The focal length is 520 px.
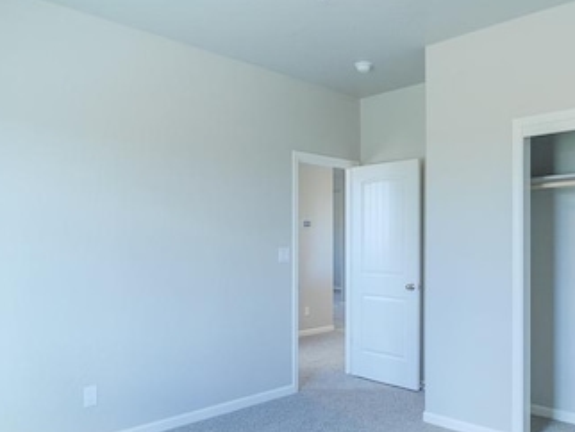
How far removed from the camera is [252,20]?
3.48 metres

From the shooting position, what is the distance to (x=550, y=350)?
3756mm

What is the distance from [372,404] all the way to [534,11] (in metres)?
3.10

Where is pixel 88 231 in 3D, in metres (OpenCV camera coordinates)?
(-1.27, 0.11, 3.42)

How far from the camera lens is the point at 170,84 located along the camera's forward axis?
389 centimetres

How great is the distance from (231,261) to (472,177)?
1.94 meters

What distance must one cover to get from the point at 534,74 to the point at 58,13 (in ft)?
9.82

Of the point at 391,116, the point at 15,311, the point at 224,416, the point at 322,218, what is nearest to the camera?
the point at 15,311

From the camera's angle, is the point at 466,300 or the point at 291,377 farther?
the point at 291,377

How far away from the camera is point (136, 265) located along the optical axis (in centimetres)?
363

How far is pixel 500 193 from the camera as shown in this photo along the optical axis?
335 cm

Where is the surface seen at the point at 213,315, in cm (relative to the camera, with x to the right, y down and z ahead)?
(-57, 78, 402)

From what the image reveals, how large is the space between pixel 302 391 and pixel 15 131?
303cm

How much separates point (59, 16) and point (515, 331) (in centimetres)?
348

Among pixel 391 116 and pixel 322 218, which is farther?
pixel 322 218

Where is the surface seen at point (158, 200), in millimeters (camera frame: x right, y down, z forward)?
(-910, -93, 3766)

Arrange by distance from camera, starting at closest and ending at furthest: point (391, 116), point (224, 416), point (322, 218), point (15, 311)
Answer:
point (15, 311)
point (224, 416)
point (391, 116)
point (322, 218)

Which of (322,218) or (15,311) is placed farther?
(322,218)

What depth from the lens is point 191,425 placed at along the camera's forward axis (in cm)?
376

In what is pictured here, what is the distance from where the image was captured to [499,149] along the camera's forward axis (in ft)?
11.1

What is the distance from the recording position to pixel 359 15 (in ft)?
10.9

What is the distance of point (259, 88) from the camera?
4.44m

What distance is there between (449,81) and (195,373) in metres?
2.83
